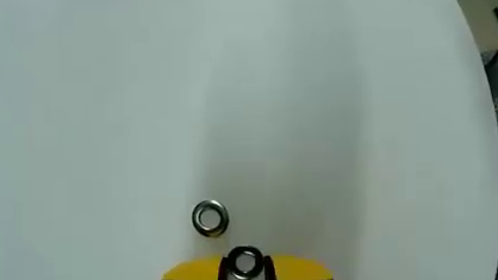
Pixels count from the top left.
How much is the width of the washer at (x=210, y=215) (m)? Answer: I'd put it at 0.020 m.
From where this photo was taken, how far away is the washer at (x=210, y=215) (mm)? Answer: 131 mm or so.
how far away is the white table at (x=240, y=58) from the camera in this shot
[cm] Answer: It's roughly 14.7 cm from the lens.
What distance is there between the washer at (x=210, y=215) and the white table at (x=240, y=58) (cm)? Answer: I get 9.3 cm.
